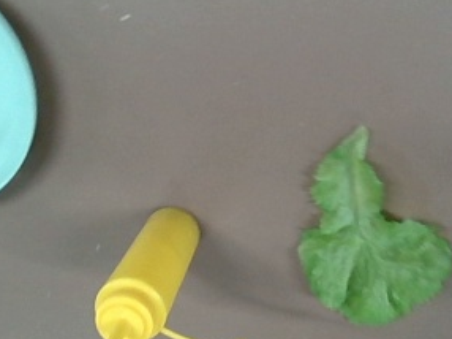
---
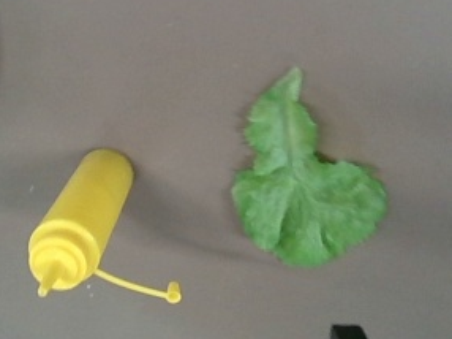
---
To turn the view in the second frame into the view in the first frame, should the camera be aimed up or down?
up
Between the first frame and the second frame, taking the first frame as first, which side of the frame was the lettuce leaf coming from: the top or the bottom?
the bottom
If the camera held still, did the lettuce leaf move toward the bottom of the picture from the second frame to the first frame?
yes
